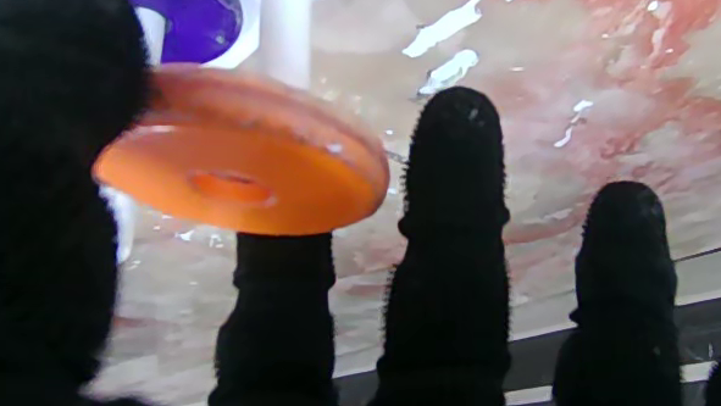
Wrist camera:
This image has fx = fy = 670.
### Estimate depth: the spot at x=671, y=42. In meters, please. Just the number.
0.264

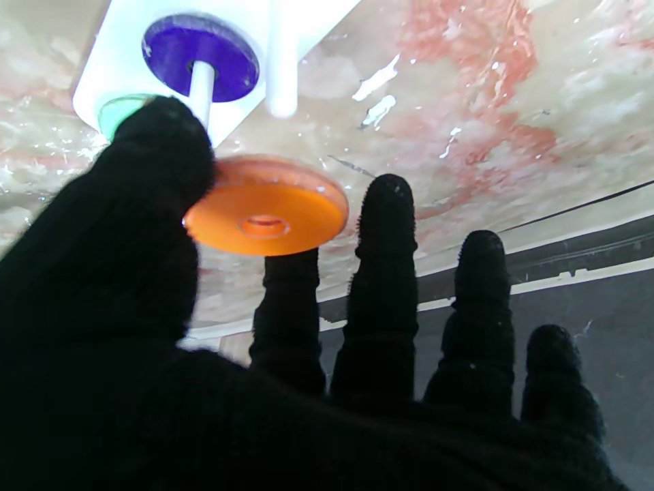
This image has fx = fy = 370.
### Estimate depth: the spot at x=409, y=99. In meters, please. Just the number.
0.260

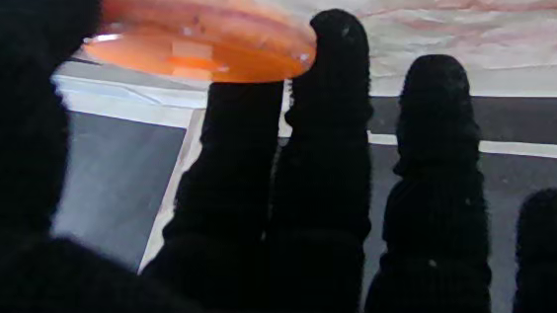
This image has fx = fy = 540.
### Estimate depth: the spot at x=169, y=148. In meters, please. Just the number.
1.024

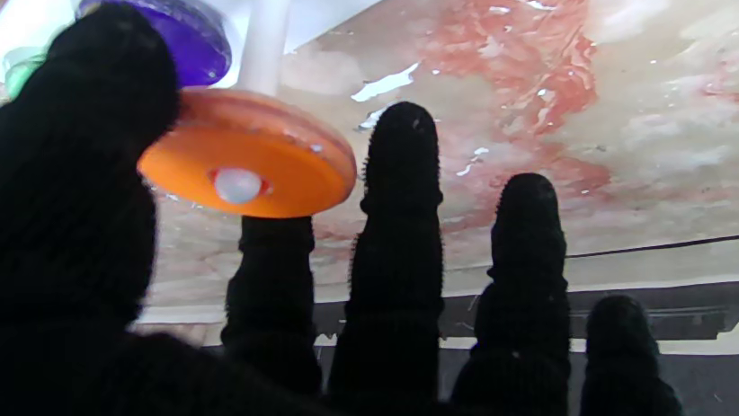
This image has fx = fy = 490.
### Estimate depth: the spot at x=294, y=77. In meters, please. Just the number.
0.240

